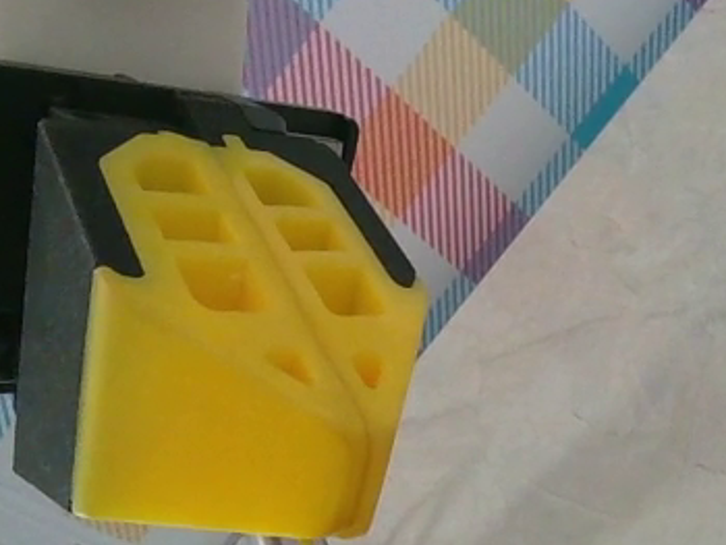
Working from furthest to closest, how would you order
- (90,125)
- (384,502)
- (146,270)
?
(384,502) > (90,125) > (146,270)

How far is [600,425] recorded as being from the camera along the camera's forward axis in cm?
51.5

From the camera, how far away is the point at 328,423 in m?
0.093

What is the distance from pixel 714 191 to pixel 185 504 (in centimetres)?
55.4

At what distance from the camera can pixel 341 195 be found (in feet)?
0.441

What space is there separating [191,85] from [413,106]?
0.640m

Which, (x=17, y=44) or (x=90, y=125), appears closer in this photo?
(x=90, y=125)

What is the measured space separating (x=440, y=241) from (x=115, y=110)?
2.266 feet

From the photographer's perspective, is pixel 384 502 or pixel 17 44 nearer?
pixel 17 44

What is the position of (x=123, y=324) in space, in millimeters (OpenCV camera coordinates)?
(-28, 6, 95)

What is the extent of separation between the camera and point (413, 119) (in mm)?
787

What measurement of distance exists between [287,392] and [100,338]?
24 mm

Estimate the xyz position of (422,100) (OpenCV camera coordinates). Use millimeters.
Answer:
(55, -161, 786)

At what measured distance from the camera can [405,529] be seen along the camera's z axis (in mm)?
604

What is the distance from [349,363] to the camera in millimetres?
102

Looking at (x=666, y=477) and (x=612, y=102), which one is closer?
(x=666, y=477)

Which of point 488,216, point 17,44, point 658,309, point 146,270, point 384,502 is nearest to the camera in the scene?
point 146,270

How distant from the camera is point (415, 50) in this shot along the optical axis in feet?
2.541

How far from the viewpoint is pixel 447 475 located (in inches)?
23.89

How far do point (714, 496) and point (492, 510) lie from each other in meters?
0.163

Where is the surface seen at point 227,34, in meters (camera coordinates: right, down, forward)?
(-0.026, -0.045, 0.156)

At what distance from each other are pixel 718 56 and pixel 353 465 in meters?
0.687

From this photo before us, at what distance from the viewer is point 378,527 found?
635mm
